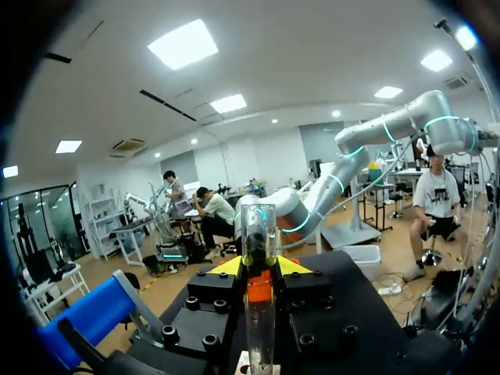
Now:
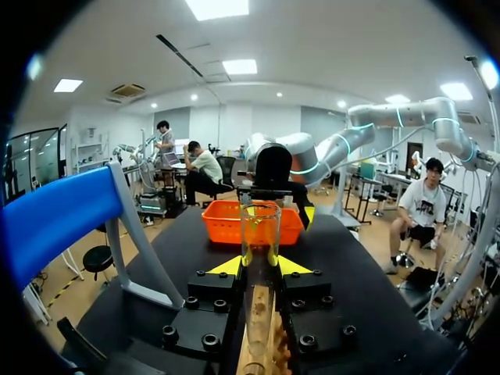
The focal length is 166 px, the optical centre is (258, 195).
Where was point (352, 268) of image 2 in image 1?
[354, 311]
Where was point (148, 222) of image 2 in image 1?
[172, 270]
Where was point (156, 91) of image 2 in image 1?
[156, 142]
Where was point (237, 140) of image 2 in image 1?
[245, 175]
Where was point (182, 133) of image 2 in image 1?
[191, 177]
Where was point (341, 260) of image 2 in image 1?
[343, 305]
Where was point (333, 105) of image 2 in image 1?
[329, 118]
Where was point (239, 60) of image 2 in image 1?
[226, 98]
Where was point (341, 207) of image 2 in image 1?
[359, 220]
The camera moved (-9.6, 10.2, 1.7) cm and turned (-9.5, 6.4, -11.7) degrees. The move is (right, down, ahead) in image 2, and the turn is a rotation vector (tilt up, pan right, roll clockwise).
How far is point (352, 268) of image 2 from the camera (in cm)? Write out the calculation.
In image 1: (354, 311)
Lens distortion: too large to triangulate
Depth ≈ 36.2 cm
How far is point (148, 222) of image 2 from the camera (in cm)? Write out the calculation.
In image 1: (172, 270)
Lens distortion: too large to triangulate
Depth ≈ 204.7 cm
